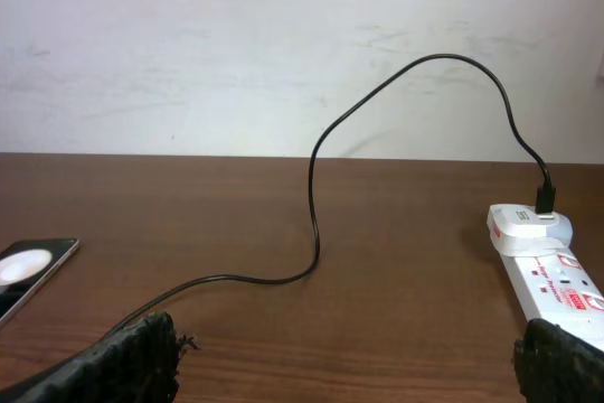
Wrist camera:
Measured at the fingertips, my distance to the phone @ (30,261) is 44.3 centimeters.
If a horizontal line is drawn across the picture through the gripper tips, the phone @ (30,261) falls above it.
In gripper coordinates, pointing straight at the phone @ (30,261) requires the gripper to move down.
